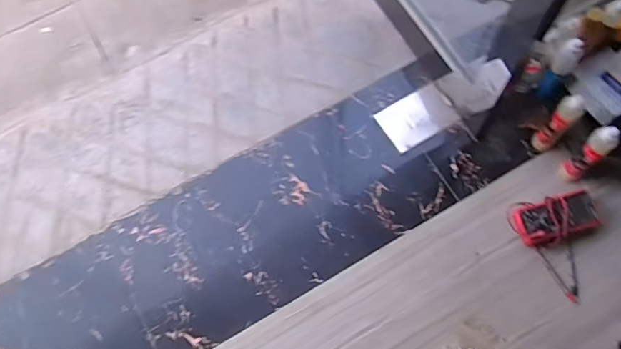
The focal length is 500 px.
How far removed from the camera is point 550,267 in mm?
1203

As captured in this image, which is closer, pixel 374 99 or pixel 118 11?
pixel 374 99

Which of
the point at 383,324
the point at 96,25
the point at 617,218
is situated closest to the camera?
the point at 383,324

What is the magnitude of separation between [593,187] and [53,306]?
1347 mm

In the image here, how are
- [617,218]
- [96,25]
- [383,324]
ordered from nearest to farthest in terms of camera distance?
1. [383,324]
2. [617,218]
3. [96,25]

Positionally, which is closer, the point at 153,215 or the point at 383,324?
the point at 383,324

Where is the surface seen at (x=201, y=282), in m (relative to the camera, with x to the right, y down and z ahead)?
(-0.259, 0.257, 1.198)

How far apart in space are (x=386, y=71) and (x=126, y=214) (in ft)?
2.633

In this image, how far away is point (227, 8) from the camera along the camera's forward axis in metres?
1.722

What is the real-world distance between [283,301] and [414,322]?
30.8cm

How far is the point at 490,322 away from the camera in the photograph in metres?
1.139

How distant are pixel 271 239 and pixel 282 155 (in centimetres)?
22.8

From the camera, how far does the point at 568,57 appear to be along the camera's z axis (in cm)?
122.5

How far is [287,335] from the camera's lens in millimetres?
1106

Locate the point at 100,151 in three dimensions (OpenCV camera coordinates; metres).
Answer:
(-0.582, -0.062, 1.417)

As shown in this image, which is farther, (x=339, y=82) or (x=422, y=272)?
(x=339, y=82)

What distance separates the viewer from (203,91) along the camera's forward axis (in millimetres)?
1484

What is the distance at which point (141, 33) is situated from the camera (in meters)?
1.661

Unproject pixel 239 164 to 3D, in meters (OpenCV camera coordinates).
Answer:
(-0.184, -0.026, 1.307)

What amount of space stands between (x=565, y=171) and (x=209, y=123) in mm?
959

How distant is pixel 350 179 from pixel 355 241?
0.165 meters

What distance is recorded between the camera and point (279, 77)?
58.07 inches

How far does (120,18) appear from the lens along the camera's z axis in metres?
1.691
